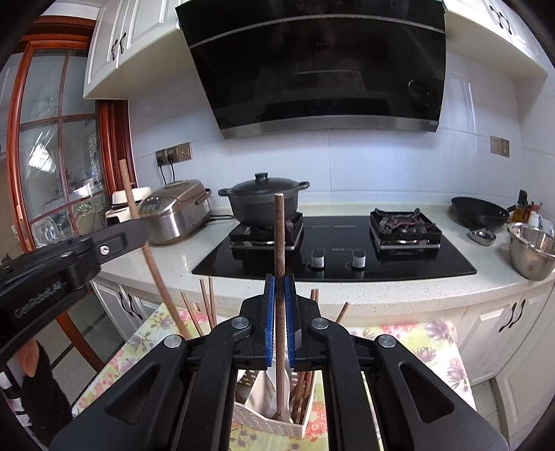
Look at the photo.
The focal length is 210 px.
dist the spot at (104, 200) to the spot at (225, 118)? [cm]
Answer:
110.5
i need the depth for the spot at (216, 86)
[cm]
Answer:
64.9
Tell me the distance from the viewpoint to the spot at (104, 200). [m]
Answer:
1.131
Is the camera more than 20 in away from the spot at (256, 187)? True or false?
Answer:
True.
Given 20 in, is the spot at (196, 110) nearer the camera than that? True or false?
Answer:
False.
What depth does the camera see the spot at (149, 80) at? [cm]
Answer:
87.1
